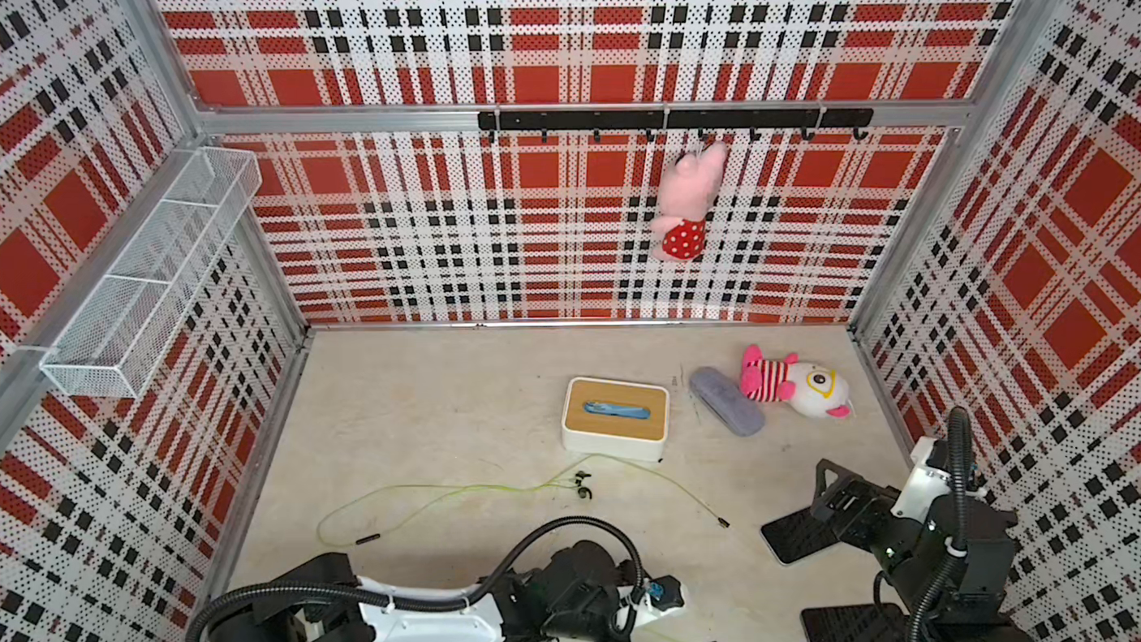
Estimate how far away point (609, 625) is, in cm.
69.7
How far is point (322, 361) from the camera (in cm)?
118.9
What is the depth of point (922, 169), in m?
0.999
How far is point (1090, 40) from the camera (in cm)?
74.0
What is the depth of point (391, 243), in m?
1.129
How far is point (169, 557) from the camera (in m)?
0.870
